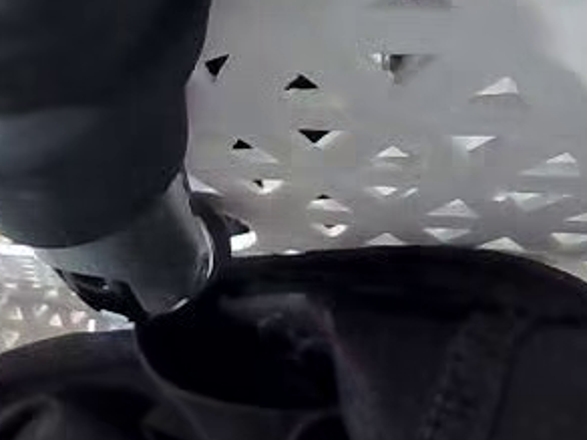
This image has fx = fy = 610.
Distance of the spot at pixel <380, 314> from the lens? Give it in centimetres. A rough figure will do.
approximately 11 cm

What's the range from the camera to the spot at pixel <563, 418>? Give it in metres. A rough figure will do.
approximately 0.09 m

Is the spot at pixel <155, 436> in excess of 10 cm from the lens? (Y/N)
Y

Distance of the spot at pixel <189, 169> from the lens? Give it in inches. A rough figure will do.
approximately 4 in

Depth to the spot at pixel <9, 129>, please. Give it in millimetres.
approximately 63 mm

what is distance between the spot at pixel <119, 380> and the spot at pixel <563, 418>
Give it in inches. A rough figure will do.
approximately 5 in

